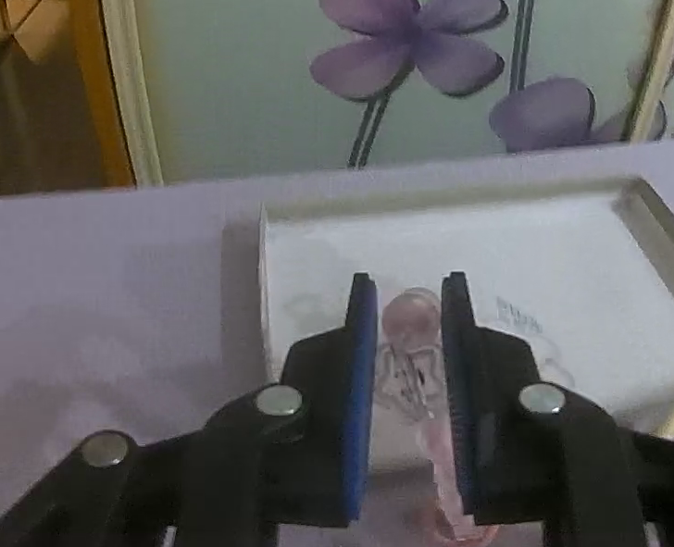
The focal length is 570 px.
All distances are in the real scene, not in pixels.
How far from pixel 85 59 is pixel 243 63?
0.212 m

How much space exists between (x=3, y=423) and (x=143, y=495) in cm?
28.4

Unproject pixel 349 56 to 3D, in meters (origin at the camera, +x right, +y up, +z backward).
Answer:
(0.014, 0.289, -0.725)

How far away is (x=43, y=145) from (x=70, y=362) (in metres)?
1.777

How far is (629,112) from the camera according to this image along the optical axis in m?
0.872

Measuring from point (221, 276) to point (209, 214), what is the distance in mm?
63

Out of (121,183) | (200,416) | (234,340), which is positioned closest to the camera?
(200,416)

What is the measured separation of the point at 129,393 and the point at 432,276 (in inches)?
8.07

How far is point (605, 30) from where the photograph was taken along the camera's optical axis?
743mm

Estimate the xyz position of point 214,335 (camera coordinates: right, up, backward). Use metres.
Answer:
(-0.075, -0.039, -0.342)

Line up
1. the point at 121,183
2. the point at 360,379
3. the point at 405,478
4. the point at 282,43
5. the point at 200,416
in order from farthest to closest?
the point at 121,183, the point at 282,43, the point at 200,416, the point at 405,478, the point at 360,379

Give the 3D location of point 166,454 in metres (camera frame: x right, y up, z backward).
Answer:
(-0.025, -0.027, -0.076)

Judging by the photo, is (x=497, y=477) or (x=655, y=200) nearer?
(x=497, y=477)

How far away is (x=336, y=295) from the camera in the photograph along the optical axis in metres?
0.357

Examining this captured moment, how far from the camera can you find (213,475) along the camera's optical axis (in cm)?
6.8

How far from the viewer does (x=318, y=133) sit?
81.3 centimetres

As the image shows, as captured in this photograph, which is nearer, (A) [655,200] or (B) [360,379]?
(B) [360,379]

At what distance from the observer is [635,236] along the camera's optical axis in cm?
39.4

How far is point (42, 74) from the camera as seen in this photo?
2124mm

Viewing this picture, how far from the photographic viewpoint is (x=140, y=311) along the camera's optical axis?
1.153ft

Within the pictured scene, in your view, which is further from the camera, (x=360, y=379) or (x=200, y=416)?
(x=200, y=416)

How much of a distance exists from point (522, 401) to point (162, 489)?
52 millimetres

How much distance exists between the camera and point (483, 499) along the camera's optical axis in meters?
0.069
